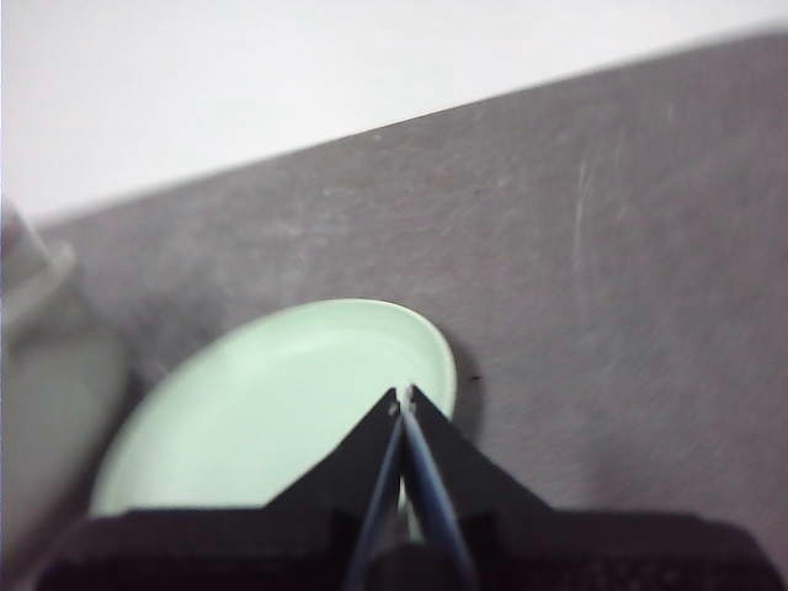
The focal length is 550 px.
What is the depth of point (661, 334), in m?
0.295
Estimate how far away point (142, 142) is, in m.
0.812
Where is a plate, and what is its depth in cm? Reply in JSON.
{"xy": [259, 406], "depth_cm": 34.3}
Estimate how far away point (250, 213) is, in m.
0.643
